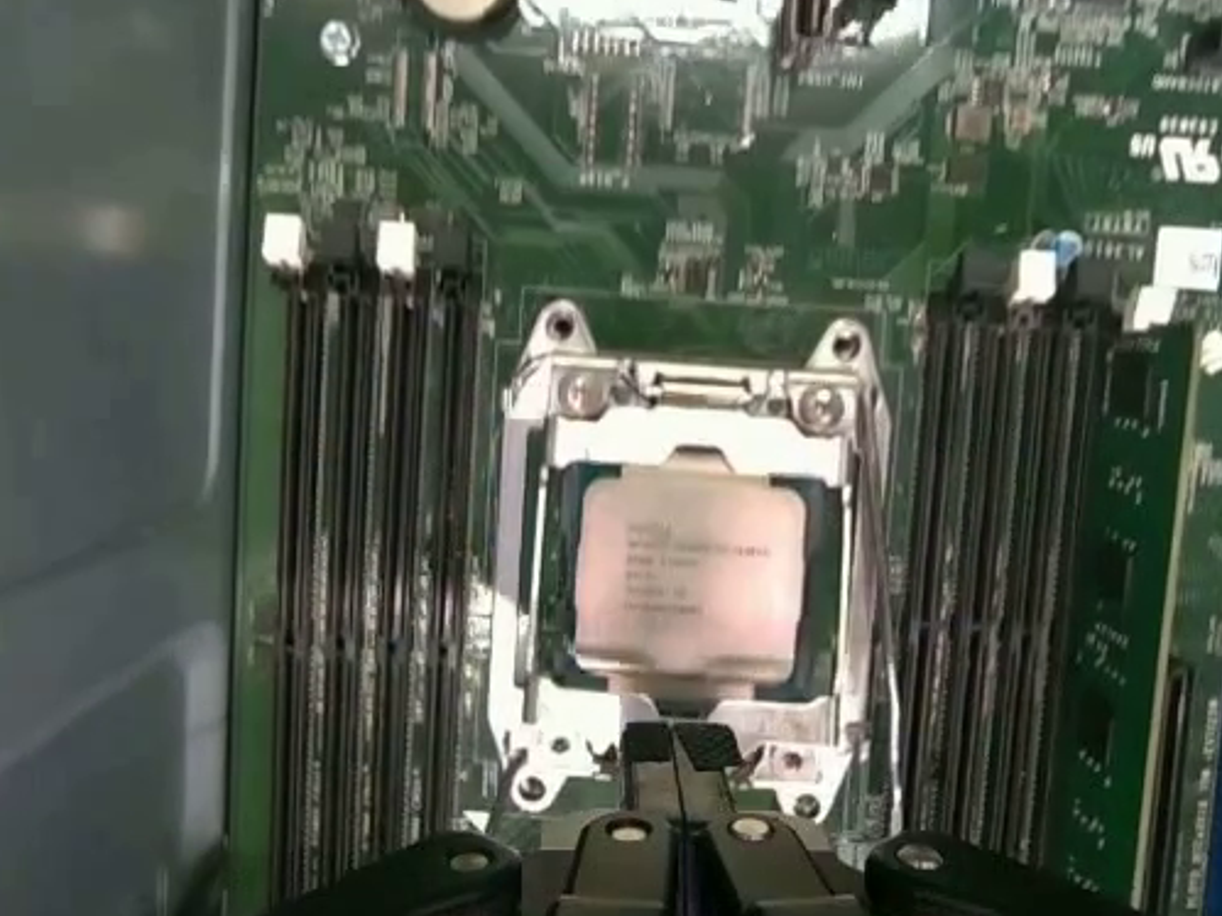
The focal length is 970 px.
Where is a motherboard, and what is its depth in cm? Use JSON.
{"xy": [824, 282], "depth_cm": 19.4}
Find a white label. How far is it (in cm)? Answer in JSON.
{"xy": [1188, 255], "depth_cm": 19.3}
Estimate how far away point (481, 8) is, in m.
0.18
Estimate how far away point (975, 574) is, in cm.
19.5
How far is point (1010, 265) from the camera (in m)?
0.18
